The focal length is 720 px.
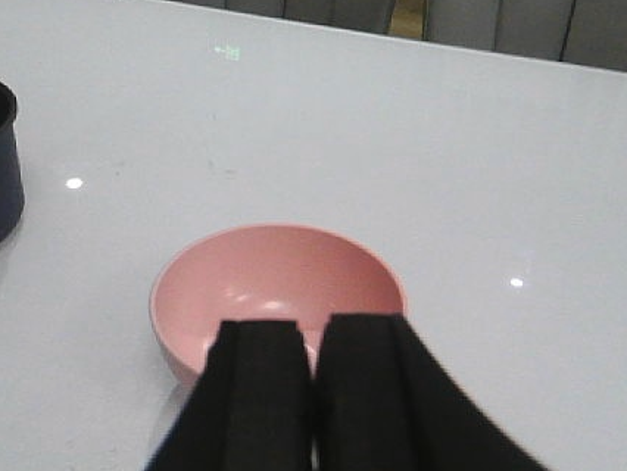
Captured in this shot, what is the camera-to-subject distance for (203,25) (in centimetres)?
89.7

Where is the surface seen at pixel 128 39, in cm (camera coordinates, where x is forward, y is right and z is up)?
(84.3, -22.0, 23.4)

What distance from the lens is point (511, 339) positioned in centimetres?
45.7

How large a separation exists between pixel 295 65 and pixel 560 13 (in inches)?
25.54

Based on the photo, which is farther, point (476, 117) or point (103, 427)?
point (476, 117)

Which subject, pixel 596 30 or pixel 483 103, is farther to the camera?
pixel 596 30

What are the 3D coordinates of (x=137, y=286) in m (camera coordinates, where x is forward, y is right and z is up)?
(0.474, -0.115, -0.033)

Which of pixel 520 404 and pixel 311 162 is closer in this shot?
pixel 520 404

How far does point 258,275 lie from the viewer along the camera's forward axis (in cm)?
43.9

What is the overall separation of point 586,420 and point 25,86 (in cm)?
59.2

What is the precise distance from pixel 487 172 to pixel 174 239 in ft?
0.915

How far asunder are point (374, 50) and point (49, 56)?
1.225ft

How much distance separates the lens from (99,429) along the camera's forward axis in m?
0.380

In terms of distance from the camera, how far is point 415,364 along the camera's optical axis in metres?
0.100

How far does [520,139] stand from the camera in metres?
0.685

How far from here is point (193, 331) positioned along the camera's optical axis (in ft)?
1.353

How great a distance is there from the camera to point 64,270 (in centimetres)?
48.3

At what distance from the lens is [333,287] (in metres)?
0.437

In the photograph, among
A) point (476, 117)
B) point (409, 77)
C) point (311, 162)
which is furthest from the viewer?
point (409, 77)

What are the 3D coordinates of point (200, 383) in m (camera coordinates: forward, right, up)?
(0.098, -0.015, -0.019)

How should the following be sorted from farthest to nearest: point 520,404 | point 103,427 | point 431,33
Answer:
1. point 431,33
2. point 520,404
3. point 103,427

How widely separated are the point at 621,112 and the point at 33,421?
0.630 metres

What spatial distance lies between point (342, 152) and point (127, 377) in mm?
309
